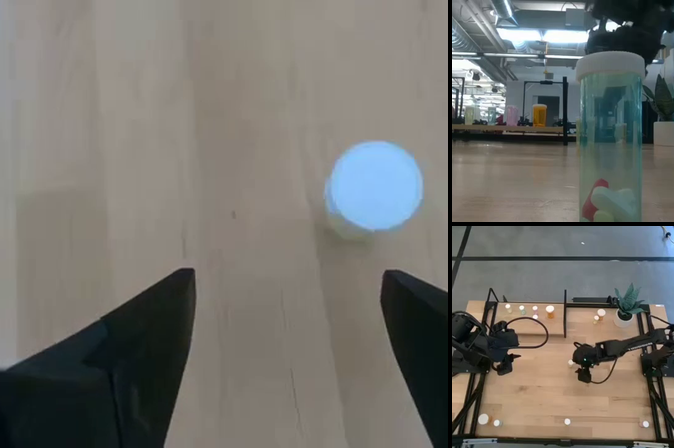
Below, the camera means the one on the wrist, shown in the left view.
Q1. how far left right up down to get on the lone white-capped bottle @ 372,190
(Unit: inches) No need to be exact. Write numbers in words.
A1. Right by one inch and up by one inch.

